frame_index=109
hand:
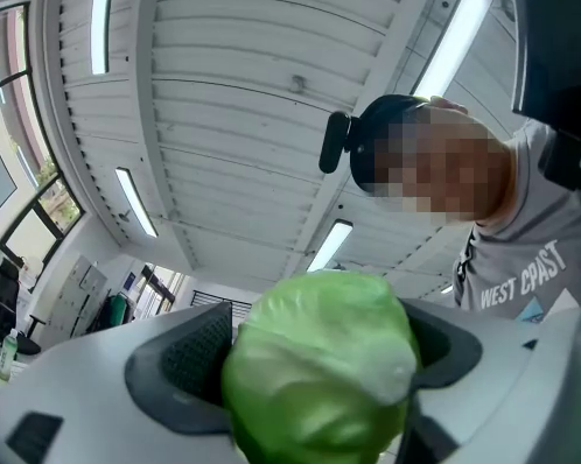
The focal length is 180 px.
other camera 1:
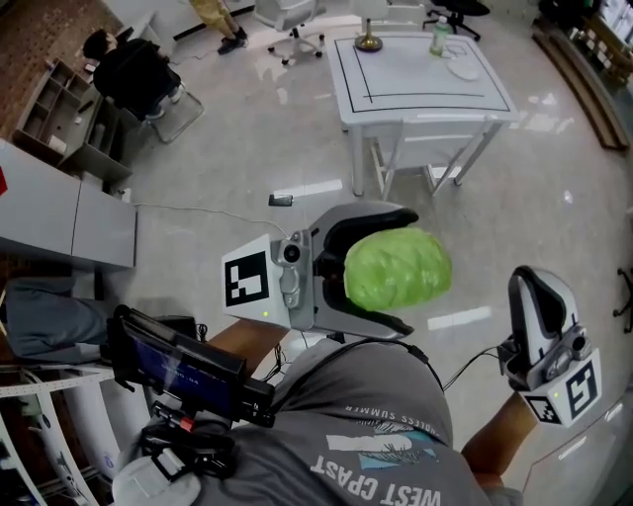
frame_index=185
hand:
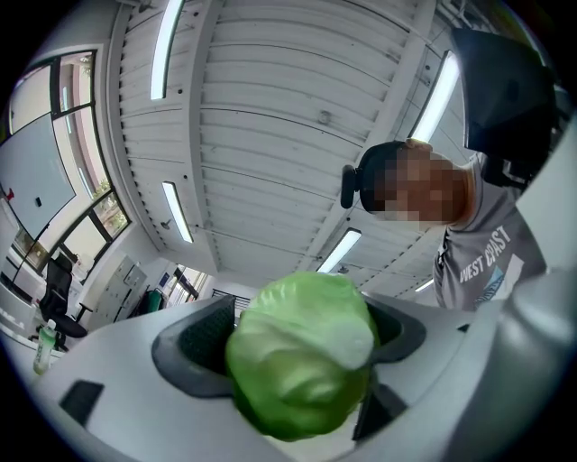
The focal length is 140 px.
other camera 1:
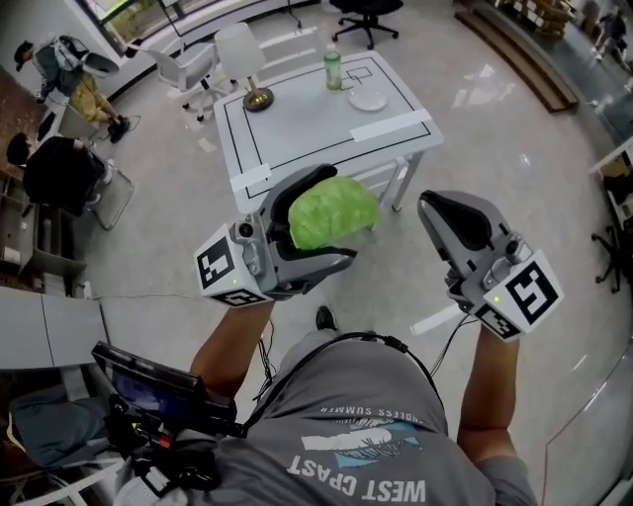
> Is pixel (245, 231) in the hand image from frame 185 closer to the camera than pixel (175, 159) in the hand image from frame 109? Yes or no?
no
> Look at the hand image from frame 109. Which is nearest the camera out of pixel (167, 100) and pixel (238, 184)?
pixel (167, 100)
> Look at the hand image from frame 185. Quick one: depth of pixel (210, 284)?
7.12 m
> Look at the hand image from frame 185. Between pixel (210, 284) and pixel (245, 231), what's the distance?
6.98 m
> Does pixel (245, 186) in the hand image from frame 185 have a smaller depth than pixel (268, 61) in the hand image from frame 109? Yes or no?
no
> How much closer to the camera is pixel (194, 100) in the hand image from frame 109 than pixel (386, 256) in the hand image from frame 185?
1.24 m
